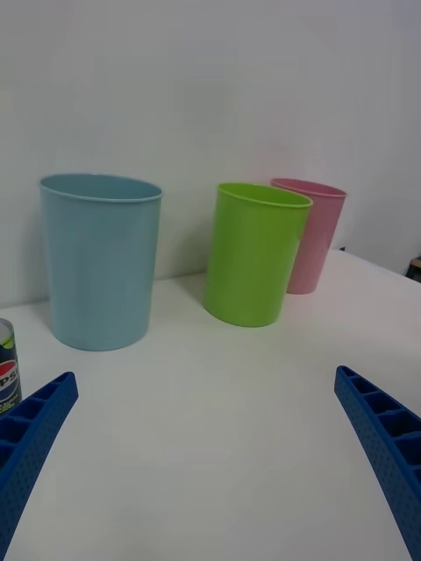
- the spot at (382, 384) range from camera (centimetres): 49.5
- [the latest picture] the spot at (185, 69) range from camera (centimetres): 55.3
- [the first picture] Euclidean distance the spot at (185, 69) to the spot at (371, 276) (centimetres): 67.8
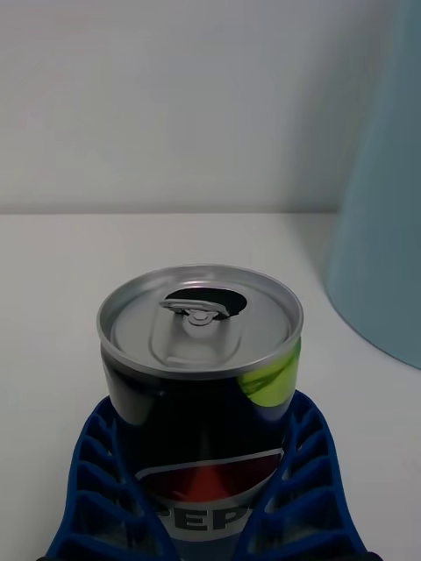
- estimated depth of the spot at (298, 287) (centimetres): 25.7
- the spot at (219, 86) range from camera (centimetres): 25.2
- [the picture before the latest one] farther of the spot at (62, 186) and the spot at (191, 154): spot at (191, 154)
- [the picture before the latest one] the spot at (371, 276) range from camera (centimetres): 91.4
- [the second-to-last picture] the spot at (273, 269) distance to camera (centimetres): 56.9
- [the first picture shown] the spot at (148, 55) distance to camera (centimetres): 51.3
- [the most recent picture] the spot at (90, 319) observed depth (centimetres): 23.3
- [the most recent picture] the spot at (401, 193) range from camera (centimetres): 16.2
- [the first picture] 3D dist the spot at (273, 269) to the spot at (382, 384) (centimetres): 23.6
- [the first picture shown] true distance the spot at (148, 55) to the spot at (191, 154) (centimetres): 17.0
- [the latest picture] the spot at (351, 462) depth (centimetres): 16.5
